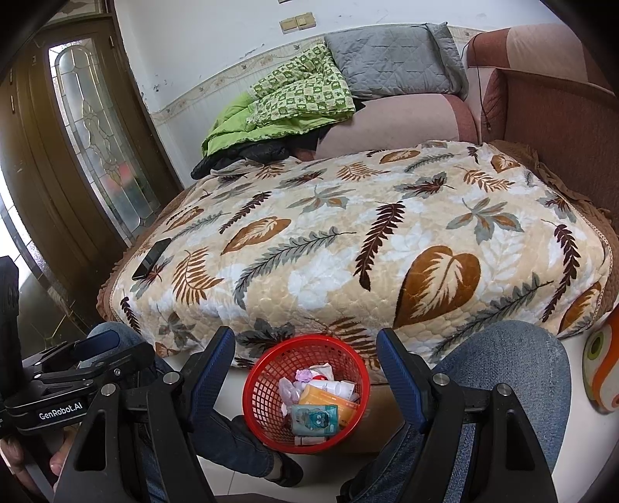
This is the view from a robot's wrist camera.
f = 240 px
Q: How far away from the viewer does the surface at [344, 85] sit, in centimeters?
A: about 71.9 centimeters
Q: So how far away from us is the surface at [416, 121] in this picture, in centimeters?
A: about 72.7 centimeters
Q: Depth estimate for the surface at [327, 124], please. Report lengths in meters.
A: about 0.825 meters
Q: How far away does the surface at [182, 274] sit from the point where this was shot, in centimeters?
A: about 48.4 centimeters
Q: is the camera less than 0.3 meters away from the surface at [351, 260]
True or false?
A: false
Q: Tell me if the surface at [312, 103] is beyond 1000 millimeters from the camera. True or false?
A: false
